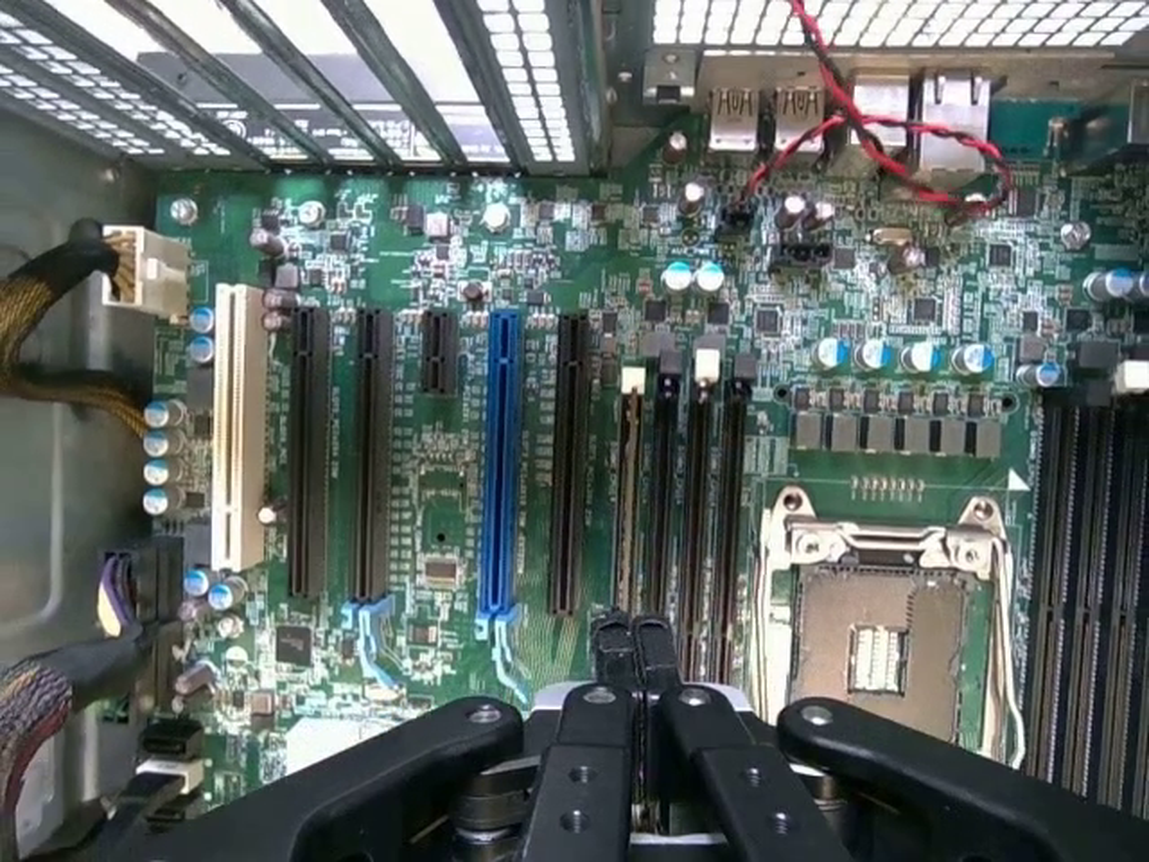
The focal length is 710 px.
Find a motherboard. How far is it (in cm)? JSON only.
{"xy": [473, 413], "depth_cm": 21.9}
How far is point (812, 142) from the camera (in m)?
0.193
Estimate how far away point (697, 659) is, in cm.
21.3
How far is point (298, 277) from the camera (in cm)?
21.9
